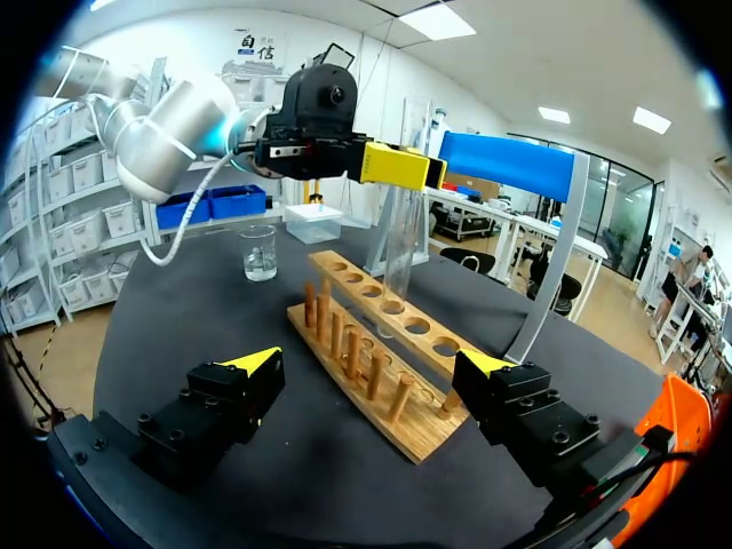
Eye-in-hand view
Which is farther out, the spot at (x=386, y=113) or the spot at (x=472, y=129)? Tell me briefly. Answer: Farther: the spot at (x=472, y=129)
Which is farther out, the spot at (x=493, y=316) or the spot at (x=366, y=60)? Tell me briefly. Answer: Farther: the spot at (x=366, y=60)
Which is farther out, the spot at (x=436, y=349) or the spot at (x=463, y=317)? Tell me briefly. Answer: Farther: the spot at (x=463, y=317)
